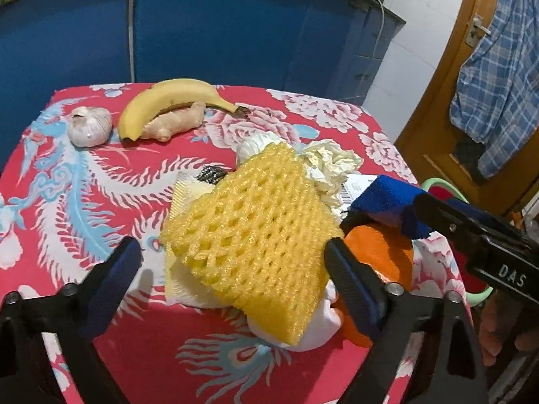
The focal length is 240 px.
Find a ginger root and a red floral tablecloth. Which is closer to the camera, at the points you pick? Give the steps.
Ginger root: at (175, 123), depth ~ 24.9 cm
Red floral tablecloth: at (60, 202), depth ~ 17.7 cm
Depths: 17.7 < 24.9
Closer to the camera: red floral tablecloth
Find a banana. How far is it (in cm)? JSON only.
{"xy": [163, 102], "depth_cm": 27.0}
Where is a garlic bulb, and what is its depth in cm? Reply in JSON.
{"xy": [91, 131], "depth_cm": 21.1}
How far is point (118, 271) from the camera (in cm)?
8.2
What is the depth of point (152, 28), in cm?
38.3
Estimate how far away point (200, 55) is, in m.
0.491
